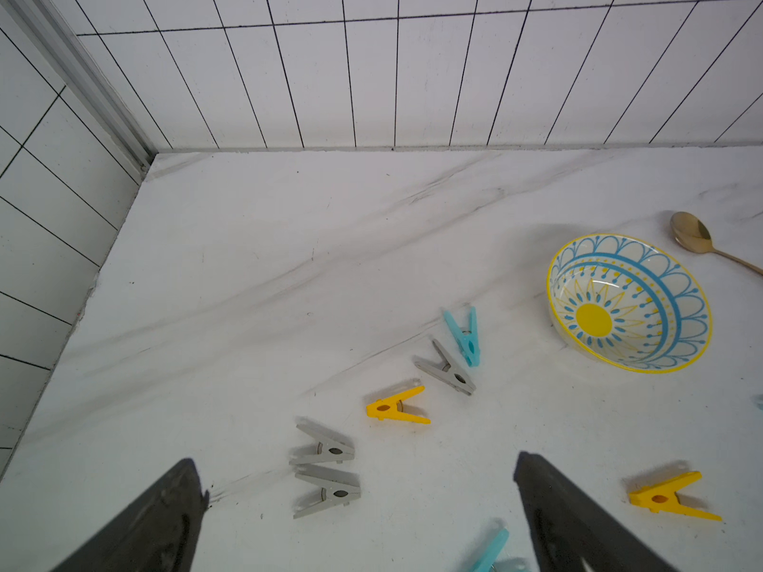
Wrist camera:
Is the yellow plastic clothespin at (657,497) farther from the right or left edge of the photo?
Left
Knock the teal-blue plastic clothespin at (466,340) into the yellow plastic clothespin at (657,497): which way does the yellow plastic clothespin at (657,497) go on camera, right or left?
Right
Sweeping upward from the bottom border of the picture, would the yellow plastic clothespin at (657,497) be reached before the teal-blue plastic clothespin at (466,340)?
Yes
